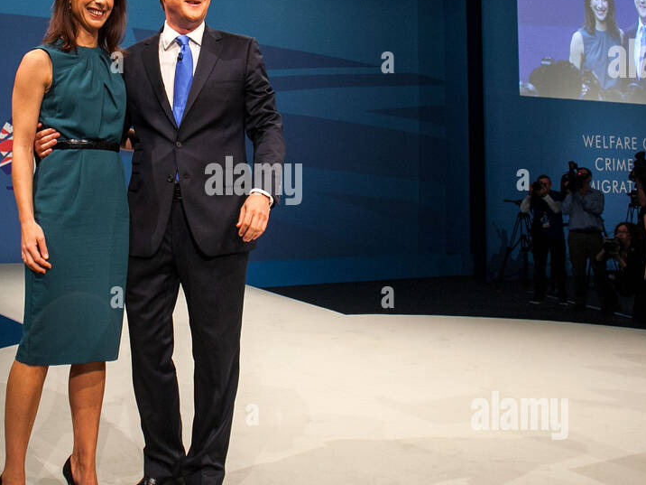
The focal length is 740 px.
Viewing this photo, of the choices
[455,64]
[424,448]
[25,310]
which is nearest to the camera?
[25,310]

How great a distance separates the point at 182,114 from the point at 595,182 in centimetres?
843

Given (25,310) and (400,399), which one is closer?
(25,310)

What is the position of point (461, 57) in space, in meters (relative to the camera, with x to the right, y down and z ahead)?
(1.55, -2.09, 8.48)

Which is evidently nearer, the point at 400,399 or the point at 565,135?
the point at 400,399

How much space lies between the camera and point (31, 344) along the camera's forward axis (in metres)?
1.49

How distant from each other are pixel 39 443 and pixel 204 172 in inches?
38.2

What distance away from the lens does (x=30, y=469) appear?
1.82 m

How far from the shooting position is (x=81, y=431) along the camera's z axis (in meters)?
1.58

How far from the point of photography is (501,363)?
3.10 m

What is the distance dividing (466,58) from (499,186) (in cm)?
149

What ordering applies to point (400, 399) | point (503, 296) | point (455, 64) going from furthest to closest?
1. point (455, 64)
2. point (503, 296)
3. point (400, 399)

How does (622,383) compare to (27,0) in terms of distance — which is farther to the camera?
(27,0)

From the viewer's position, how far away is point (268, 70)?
23.9ft

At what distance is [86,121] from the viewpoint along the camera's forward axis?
1546 millimetres

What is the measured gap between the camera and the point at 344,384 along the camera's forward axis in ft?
8.84

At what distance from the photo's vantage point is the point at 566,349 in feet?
11.4

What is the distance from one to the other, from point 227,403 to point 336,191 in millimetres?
6132

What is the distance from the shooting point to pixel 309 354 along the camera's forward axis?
3186mm

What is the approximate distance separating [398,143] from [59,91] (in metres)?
6.79

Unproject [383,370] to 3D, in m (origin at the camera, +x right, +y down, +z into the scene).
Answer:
(0.23, 0.50, 2.92)

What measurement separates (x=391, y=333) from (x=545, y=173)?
18.8 feet

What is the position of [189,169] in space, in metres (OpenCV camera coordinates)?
(-0.30, -0.16, 1.61)
